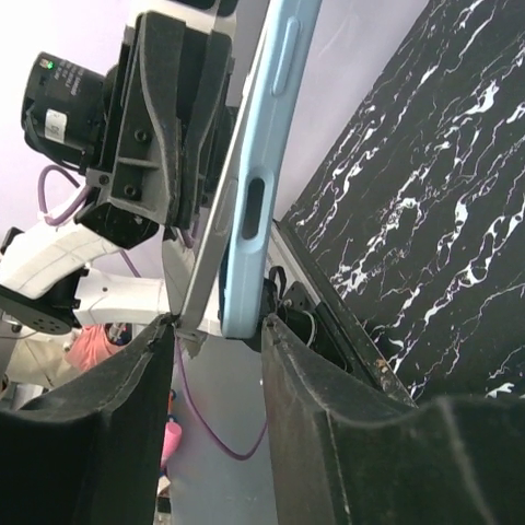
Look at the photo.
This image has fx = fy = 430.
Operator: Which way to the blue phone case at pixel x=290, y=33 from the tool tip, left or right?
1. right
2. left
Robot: 1
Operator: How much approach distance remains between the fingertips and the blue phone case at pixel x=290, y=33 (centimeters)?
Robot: 3.0 cm
